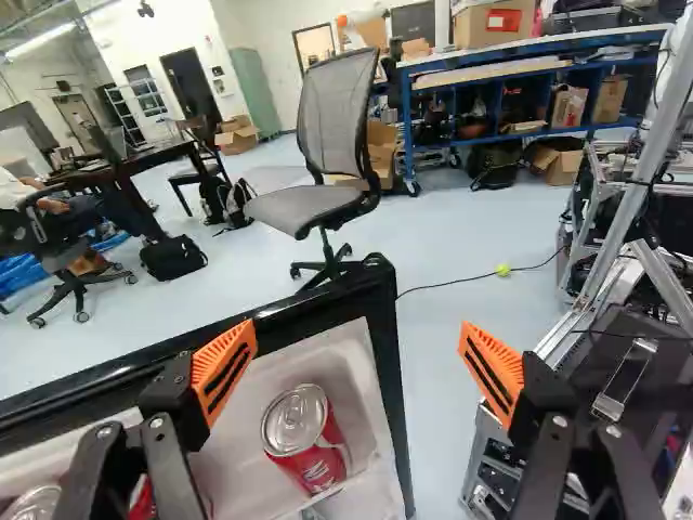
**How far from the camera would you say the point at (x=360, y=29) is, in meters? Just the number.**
4.00

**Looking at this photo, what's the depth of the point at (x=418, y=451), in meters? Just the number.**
0.80

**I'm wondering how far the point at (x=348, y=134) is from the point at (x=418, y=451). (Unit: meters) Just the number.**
1.19

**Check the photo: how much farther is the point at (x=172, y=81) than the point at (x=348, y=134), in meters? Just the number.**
4.27

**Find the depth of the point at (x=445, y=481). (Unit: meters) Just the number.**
0.73

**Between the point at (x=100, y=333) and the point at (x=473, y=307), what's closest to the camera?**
point at (x=473, y=307)

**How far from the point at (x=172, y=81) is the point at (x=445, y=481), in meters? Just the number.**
7.72

